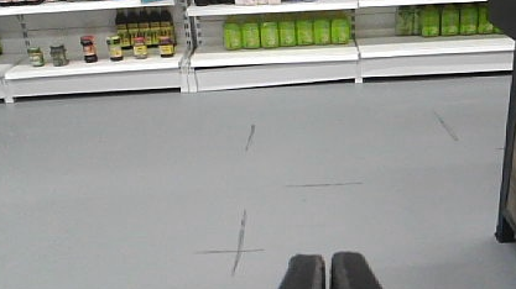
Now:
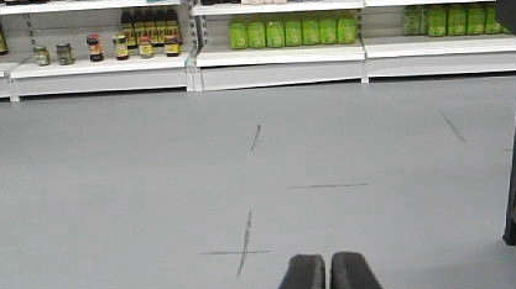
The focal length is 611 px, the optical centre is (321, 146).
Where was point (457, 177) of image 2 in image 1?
[450, 175]
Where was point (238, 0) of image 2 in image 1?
[232, 1]
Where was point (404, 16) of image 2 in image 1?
[397, 16]
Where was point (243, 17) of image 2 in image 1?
[237, 18]
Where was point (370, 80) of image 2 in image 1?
[364, 80]
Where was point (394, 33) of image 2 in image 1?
[387, 34]
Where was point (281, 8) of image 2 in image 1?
[275, 8]
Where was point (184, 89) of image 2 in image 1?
[179, 90]
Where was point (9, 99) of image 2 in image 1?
[3, 100]
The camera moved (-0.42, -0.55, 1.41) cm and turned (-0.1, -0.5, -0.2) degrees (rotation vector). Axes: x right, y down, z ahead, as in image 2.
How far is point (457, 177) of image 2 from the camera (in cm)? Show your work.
Same point in image 1: (450, 175)
Lens distortion: small
Without the rotation = (450, 175) rotated by (0.1, 0.5, 0.2) degrees = (455, 174)
Shift in y = 174 - 177 = -3 px, too small to triangulate
Depth: about 220.6 cm
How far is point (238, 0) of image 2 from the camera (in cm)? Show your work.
Same point in image 1: (232, 1)
Lens distortion: small
Without the rotation = (232, 1) rotated by (0.1, 0.5, 0.2) degrees = (238, 0)
Shift in x = 238 - 238 = 0 px, too small to triangulate
Depth: about 322.4 cm
